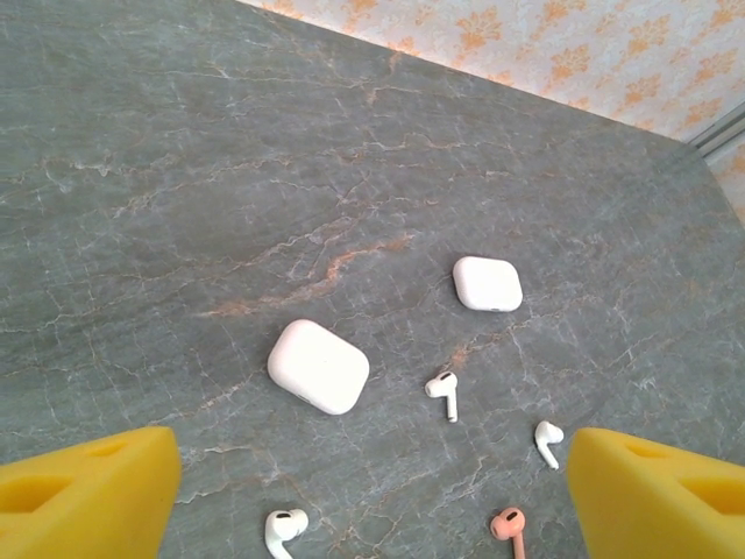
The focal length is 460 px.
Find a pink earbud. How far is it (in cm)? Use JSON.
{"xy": [508, 524], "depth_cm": 28.5}
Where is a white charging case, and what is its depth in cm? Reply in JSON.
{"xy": [317, 366], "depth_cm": 27.0}
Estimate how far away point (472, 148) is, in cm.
46.9
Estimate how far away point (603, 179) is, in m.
0.551
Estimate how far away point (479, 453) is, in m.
0.312
